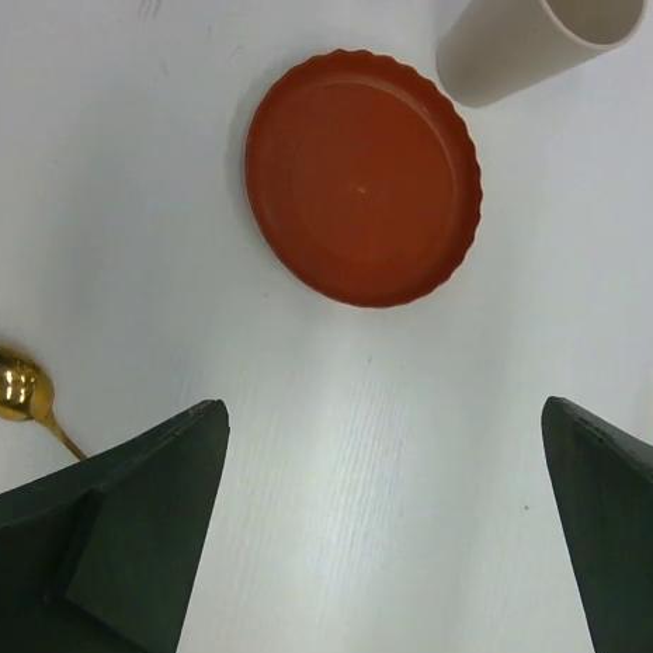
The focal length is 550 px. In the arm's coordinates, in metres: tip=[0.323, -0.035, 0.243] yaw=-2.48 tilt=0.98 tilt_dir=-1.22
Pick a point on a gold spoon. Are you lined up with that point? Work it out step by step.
Gold spoon: pixel (2, 378)
Where the gripper would land, going straight down: (243, 381)
Error right in the image ≈ -0.128 m
Error up in the image ≈ 0.006 m
Image right, in the arm's axes = (cos(yaw), sin(yaw)) = (cos(-2.48), sin(-2.48)) = (-0.789, -0.614)
Image up, in the arm's axes = (-sin(yaw), cos(yaw)) = (0.614, -0.789)
Move = error right × image right + error up × image up = -0.128 × (-0.789, -0.614) + 0.006 × (0.614, -0.789) = (0.105, 0.074) m
New position = tip + move = (0.323, -0.035) + (0.105, 0.074) = (0.428, 0.039) m
Length of the move = √(0.105² + 0.074²) = 0.128 m
Lined up (within 0.02 m)? 0.128 ≥ 0.02, so no
